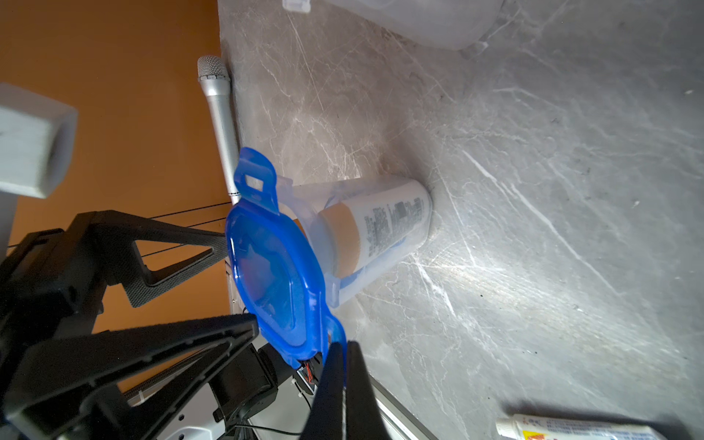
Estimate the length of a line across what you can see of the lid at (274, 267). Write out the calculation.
True size ≈ 9.9 cm
Edge pixels: (237, 167), (309, 358)
Size in pixels = sqrt((309 - 237)^2 + (358 - 167)^2) = 204 px
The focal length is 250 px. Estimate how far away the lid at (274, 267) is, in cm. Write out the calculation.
Depth = focal length * true size / size in pixels = 250 * 9.9 / 204 = 12.1 cm
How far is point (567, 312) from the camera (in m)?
0.17
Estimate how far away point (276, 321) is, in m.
0.14
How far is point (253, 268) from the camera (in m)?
0.14
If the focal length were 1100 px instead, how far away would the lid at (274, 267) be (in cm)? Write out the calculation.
Depth = focal length * true size / size in pixels = 1100 * 9.9 / 204 = 53.4 cm
